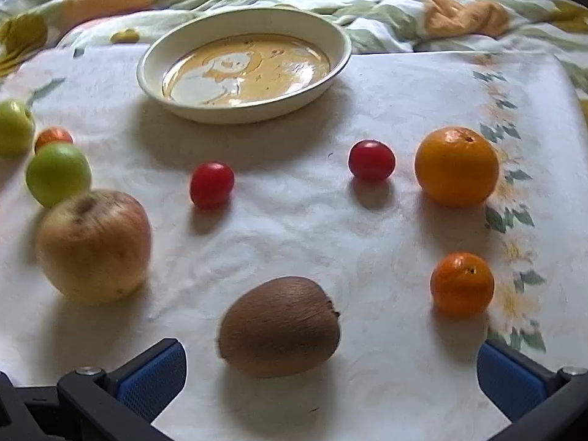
> In the real world, how wide is the orange at [456, 166]? Give it in centimetres. Reply in plain English.
Probably around 5.6 cm.
> Which is closest to the camera between the orange at [456, 166] and the apple at [95, 238]? Reply in plain English.
The apple, it seems.
> Give the 3D distance separating the apple at [95, 238] and the orange at [456, 166]. Give it in centimetres. Reply in plain English.
About 21.8 cm, straight-line.
> I'm wondering whether the brown kiwi at [282, 327] is less wide than 9 cm. Yes or no?
Yes.
> So how far away from us is the shallow cream dish at [163, 58] in this picture? Give it in centimetres. Reply in plain English.
40.6 cm or so.
